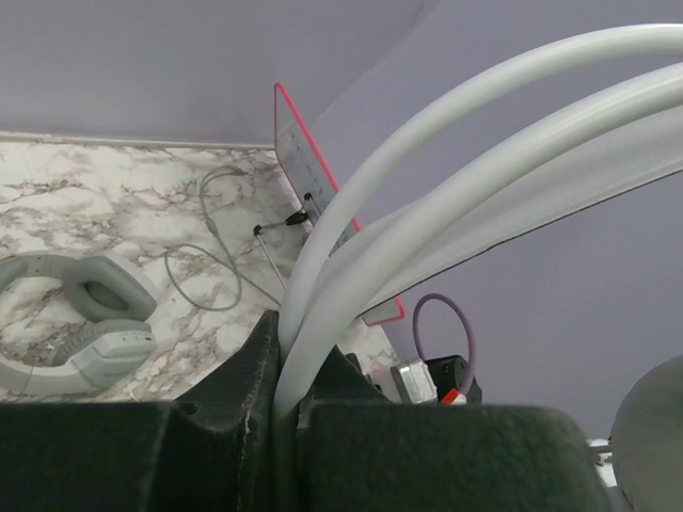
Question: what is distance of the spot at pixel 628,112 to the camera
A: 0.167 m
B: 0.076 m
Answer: B: 0.076 m

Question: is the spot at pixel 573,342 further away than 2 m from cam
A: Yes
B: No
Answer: B: No

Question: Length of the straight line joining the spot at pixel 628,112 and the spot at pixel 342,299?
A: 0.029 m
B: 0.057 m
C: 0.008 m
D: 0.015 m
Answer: B: 0.057 m

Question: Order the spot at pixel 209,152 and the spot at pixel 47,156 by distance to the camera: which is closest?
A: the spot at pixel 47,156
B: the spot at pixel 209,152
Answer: A: the spot at pixel 47,156

